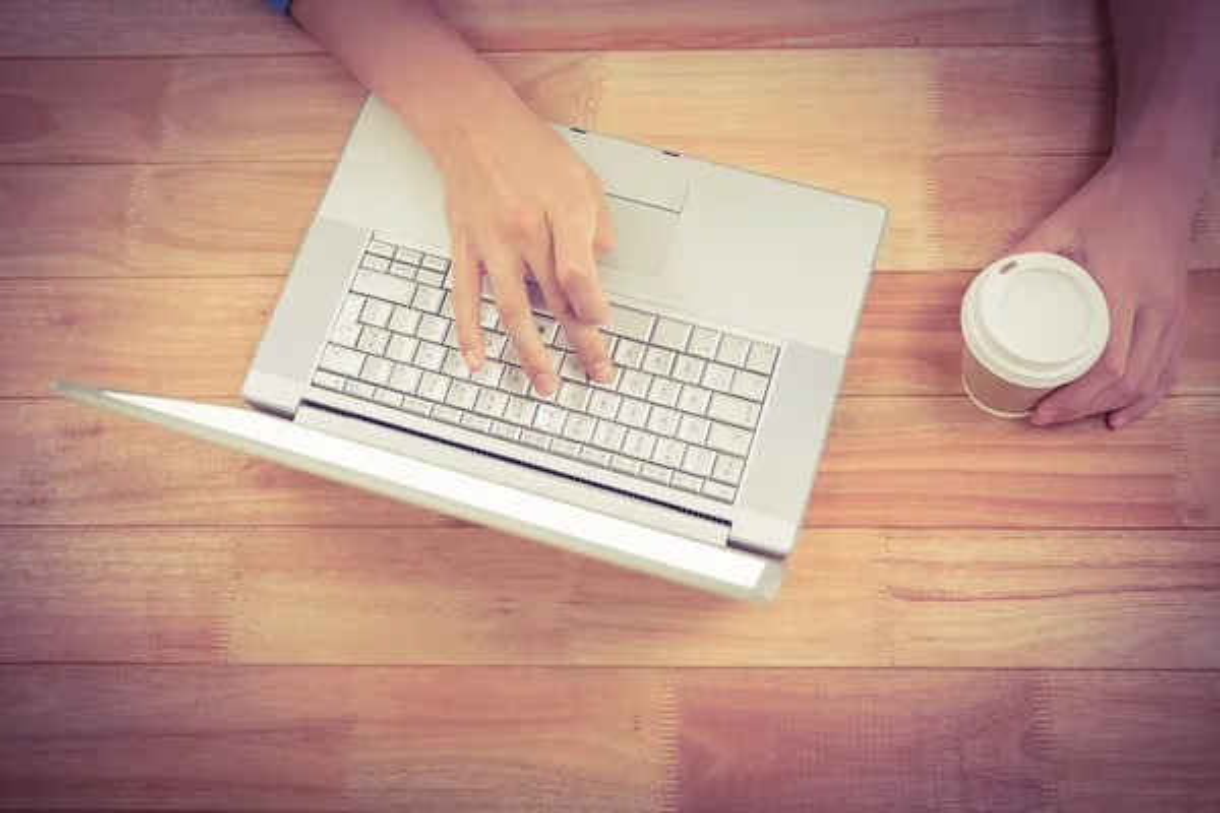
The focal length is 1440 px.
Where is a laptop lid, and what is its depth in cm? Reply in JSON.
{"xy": [450, 490], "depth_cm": 79.4}
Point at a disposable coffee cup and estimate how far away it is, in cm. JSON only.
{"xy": [1029, 330], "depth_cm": 80.8}
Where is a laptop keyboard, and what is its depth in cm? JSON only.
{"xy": [586, 417], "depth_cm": 83.9}
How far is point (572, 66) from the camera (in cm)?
96.9
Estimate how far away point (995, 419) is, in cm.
89.2
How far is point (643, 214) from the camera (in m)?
0.876
